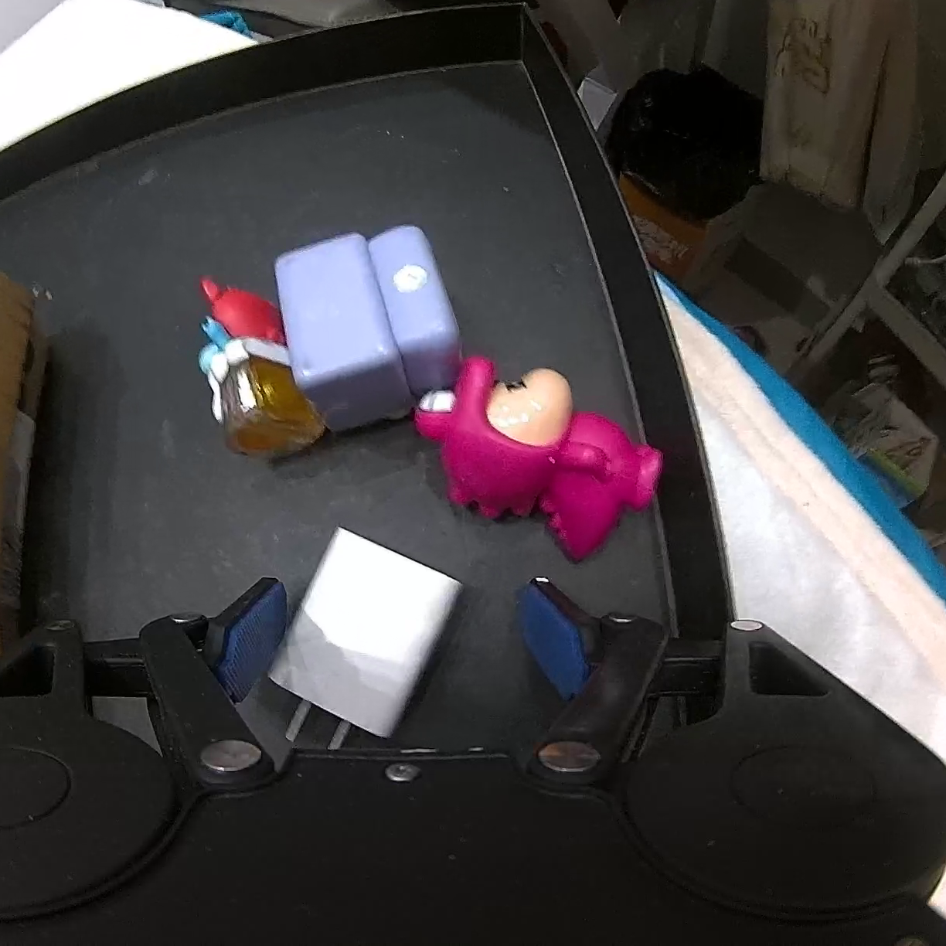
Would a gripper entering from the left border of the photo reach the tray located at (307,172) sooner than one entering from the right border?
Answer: yes
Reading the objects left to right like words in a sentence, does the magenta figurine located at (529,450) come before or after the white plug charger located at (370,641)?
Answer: after
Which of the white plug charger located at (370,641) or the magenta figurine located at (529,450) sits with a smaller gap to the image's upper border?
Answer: the magenta figurine
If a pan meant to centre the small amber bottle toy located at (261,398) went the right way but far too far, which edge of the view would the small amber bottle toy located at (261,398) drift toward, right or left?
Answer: right
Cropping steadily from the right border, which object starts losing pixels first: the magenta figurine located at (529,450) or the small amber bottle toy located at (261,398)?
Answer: the magenta figurine
